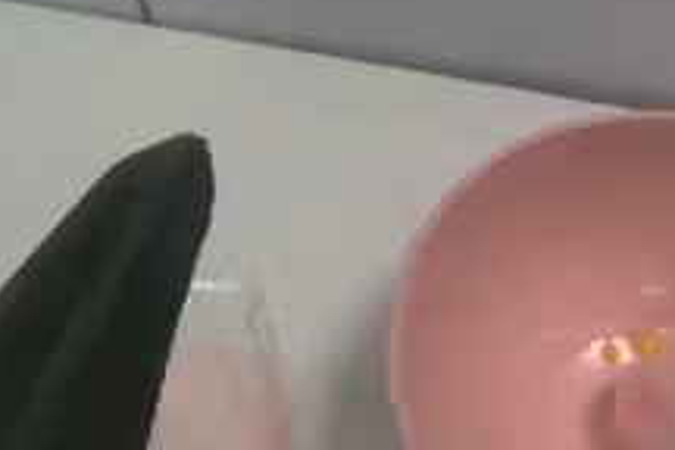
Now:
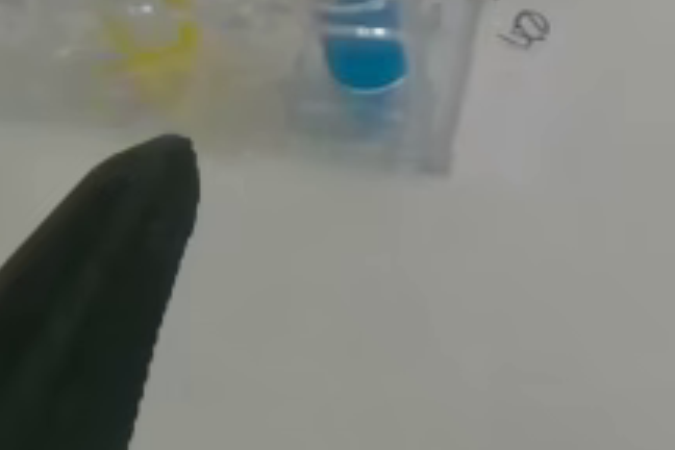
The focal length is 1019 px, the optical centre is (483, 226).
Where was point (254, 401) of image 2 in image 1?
out of view
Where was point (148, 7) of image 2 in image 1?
out of view
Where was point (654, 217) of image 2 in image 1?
out of view
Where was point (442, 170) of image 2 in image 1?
out of view
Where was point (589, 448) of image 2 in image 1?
out of view
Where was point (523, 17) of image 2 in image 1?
out of view
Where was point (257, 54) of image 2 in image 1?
out of view
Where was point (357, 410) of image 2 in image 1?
out of view
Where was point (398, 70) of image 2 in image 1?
out of view
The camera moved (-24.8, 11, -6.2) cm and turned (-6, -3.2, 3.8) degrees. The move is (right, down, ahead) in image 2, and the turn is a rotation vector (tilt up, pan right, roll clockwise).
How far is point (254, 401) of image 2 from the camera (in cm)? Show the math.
Match in image 1: out of view, so can't triangulate
Depth by eye ≈ 30.9 cm
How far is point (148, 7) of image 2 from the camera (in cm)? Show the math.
Match in image 1: out of view, so can't triangulate
Depth by eye ≈ 32.8 cm
